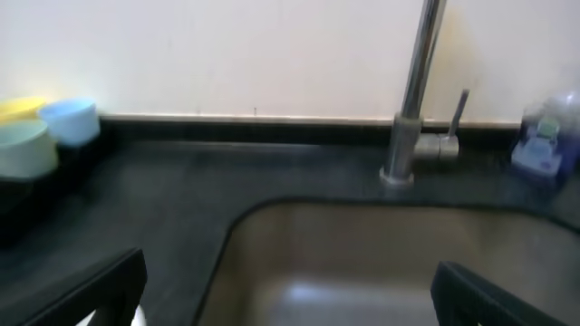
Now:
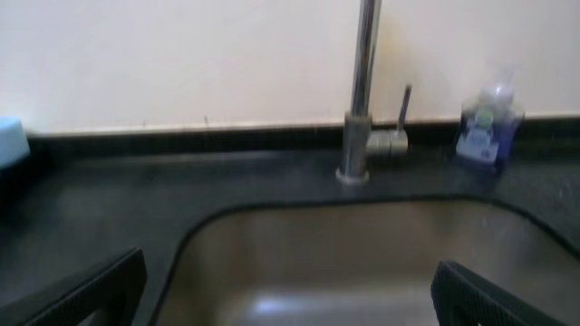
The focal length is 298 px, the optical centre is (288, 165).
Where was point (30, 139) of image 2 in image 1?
[101, 121]
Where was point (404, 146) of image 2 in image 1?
[454, 151]
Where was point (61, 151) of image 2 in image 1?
[125, 132]
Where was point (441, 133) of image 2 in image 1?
[496, 139]
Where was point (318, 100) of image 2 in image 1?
[367, 97]
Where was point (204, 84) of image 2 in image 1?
[256, 77]
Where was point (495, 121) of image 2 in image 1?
[561, 132]
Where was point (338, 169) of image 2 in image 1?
[382, 170]
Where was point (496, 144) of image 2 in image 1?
[559, 156]
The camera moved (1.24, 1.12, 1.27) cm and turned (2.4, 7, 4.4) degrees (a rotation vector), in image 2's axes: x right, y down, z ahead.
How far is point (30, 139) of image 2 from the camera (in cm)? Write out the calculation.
Match in image 1: (101, 121)
Lens distortion: small
Corrected for the turn = (101, 121) rotated by (-2.4, -7, -4.4) degrees = (44, 147)
Disparity in x = 44 - 30 = 14 px
Pixels from centre = 44 - 288 = -244 px
Depth = (focal length × move right - pixels from centre × move ahead) / disparity = (298 × 1.24 - (-244) × 1.27) / 14 = (369.52 - (-309.88)) / 14 = 679.4 / 14 = 48.5 cm
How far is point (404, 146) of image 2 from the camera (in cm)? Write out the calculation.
Match in image 1: (454, 151)
Lens distortion: small
Corrected for the turn = (454, 151) rotated by (-2.4, -7, -4.4) degrees = (408, 153)
Disparity in y = 153 - 146 = 7 px, too small to triangulate
Depth by eye ≈ 45.0 cm
